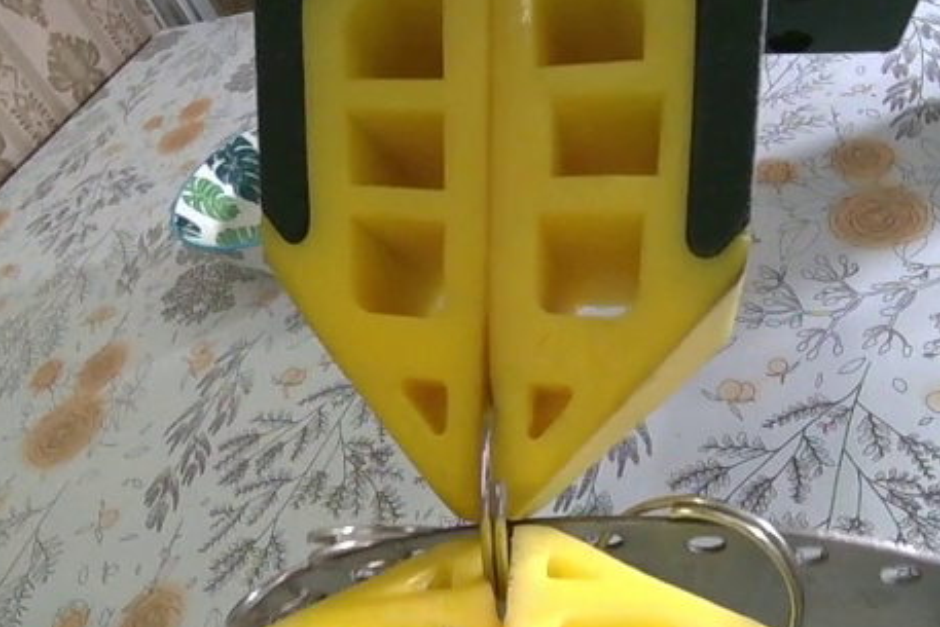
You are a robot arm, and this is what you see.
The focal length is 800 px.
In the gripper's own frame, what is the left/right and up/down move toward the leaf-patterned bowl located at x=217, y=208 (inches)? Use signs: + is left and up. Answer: (6.0, -3.3)
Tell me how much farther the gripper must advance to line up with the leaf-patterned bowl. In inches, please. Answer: 13.5
